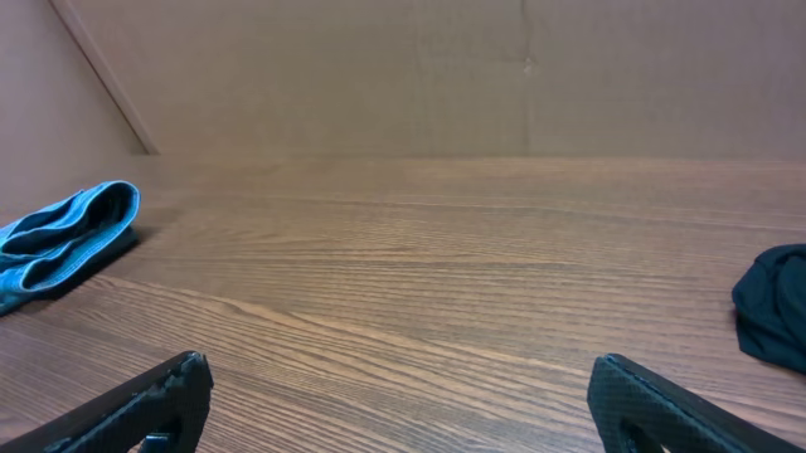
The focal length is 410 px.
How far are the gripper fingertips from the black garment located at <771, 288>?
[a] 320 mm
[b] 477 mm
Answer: a
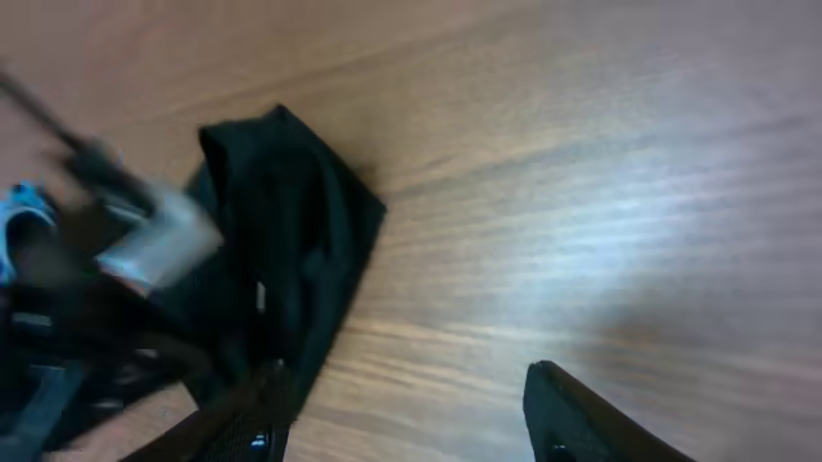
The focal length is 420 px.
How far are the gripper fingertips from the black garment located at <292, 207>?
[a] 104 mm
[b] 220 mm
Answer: b
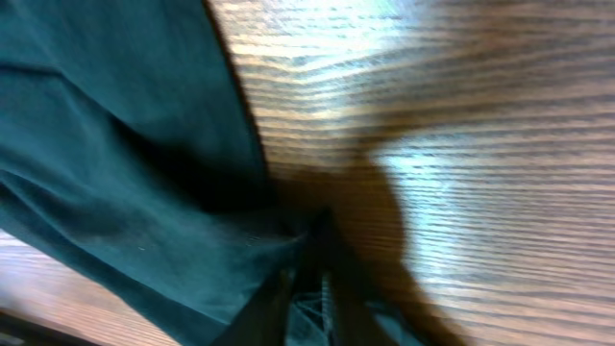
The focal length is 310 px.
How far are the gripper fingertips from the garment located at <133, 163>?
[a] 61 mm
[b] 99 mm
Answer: b
